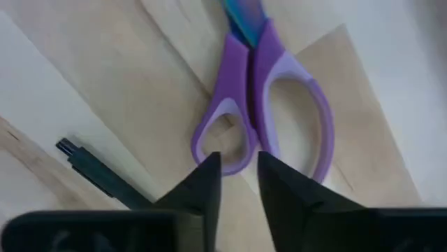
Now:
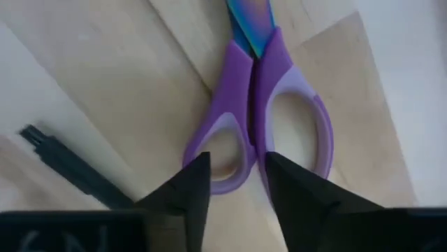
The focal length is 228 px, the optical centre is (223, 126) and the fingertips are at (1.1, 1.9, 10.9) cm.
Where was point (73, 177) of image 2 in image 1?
[100, 182]
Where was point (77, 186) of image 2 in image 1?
[104, 190]
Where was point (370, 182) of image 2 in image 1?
[372, 181]
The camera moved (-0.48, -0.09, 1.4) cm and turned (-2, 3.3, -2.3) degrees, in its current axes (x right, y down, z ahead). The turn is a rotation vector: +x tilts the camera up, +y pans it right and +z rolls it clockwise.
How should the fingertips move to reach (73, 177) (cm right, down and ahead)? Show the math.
Same point in image 1: (100, 182)
Lens distortion: small
Without the rotation = (100, 182) rotated by (2, -3.3, 2.3) degrees = (81, 170)
Parallax in x = 81 − 73 = 8 px, too small to triangulate
Estimated depth ≈ 10.9 cm
Right of the camera = (x − centre x) × depth / focal length = (73 − 223) × 10.9 / 228 = -7.2 cm
Down from the camera = (y − centre y) × depth / focal length = (177 − 126) × 10.9 / 228 = 2.4 cm
Offset = (right, down, depth) − fingertips = (-7.2, 2.4, 10.9) − (1.1, 1.9, 10.9) = (-8.3, 0.5, 0.0) cm
Between the fingers? no
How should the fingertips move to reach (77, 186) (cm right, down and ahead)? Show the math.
Same point in image 1: (104, 190)
Lens distortion: small
Without the rotation = (104, 190) rotated by (2, -3.3, 2.3) degrees = (86, 178)
Parallax in x = 86 − 77 = 9 px, too small to triangulate
Estimated depth ≈ 11.1 cm
Right of the camera = (x − centre x) × depth / focal length = (77 − 223) × 11.1 / 228 = -7.1 cm
Down from the camera = (y − centre y) × depth / focal length = (186 − 126) × 11.1 / 228 = 2.9 cm
Offset = (right, down, depth) − fingertips = (-7.1, 2.9, 11.1) − (1.1, 1.9, 10.9) = (-8.2, 1.0, 0.2) cm
Between the fingers? no
